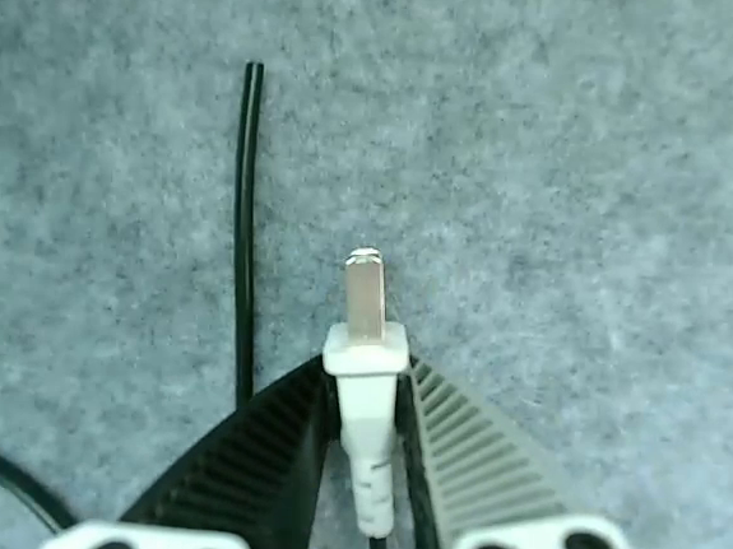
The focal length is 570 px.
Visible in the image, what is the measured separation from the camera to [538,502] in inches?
3.40

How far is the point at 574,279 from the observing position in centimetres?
14.9

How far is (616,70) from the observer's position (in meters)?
0.139

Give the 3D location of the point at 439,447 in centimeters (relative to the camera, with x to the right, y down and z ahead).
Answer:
(1.2, 3.0, 9.7)

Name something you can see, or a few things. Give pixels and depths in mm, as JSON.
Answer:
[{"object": "white two-prong plug", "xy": [365, 386], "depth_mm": 118}]

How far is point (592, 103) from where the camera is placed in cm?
14.1

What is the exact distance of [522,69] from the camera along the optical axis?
0.140m

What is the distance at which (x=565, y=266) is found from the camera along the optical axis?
149mm

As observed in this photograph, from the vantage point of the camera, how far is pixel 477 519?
0.083m

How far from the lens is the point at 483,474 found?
3.61 inches
